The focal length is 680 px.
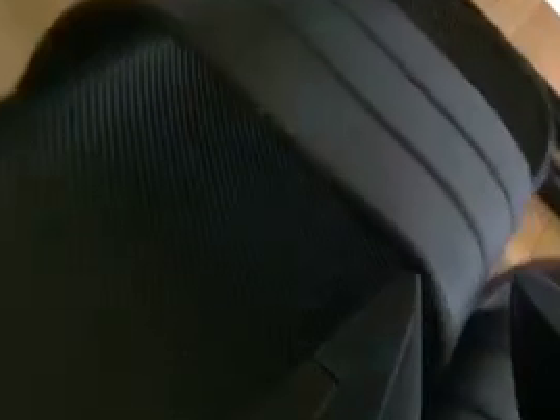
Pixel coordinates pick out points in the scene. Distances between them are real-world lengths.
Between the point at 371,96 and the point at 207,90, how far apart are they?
1.45 inches

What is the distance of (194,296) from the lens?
0.138 metres

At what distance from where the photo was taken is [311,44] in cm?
15.4

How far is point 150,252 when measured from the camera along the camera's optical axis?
0.454 ft

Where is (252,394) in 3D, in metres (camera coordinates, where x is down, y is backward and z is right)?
(0.035, -0.135, -0.005)

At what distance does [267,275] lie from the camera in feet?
0.458

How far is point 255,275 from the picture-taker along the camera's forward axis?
5.49 inches

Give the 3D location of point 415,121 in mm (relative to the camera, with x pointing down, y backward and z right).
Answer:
(-21, -156, 32)

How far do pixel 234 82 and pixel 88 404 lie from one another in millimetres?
67

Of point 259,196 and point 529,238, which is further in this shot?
point 529,238

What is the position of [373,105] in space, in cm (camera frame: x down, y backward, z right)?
(-2.4, -15.3, 2.2)

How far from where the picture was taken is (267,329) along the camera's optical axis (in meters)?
0.138

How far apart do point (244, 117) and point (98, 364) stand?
55mm

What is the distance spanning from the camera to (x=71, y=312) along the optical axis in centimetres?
13.3

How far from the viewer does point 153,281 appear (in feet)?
0.450

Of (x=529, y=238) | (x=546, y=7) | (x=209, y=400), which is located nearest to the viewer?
(x=209, y=400)

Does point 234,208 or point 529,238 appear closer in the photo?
point 234,208

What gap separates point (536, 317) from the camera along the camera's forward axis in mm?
85

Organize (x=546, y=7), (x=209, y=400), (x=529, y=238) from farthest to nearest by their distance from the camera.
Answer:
1. (x=546, y=7)
2. (x=529, y=238)
3. (x=209, y=400)

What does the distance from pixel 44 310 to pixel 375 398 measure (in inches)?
3.29

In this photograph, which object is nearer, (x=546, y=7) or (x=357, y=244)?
(x=357, y=244)
